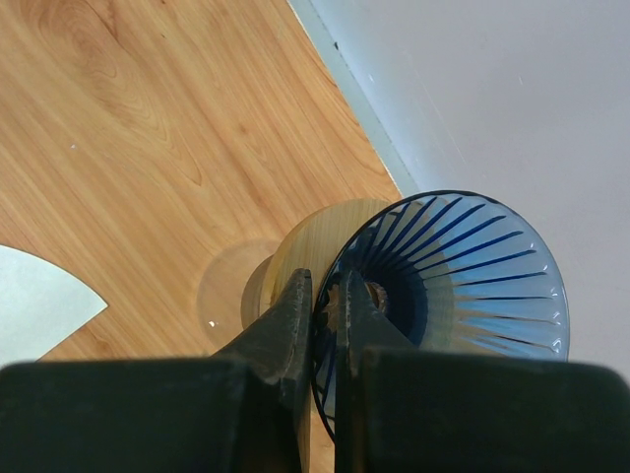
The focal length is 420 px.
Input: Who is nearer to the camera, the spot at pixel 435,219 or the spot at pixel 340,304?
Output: the spot at pixel 340,304
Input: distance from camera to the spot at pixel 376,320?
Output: 0.099 m
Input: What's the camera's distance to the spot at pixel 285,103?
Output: 0.335 m
